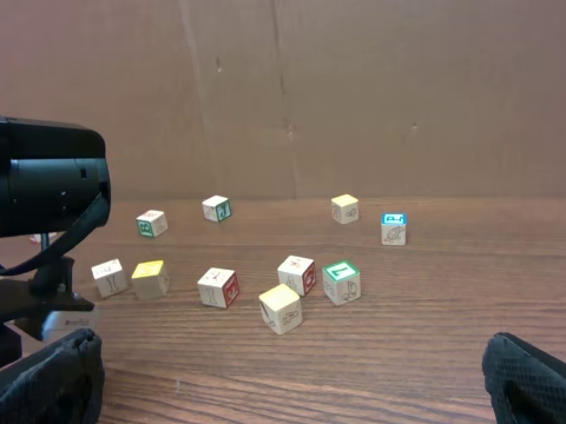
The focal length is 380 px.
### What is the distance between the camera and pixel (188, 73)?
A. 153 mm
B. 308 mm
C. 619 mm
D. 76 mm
C

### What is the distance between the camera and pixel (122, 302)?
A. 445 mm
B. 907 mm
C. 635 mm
A

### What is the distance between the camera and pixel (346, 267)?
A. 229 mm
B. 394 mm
B

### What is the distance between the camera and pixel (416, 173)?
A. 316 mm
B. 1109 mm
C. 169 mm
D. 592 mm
D

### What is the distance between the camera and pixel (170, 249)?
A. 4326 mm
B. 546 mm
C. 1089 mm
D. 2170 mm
B

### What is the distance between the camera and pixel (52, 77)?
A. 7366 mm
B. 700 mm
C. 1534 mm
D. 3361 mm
B

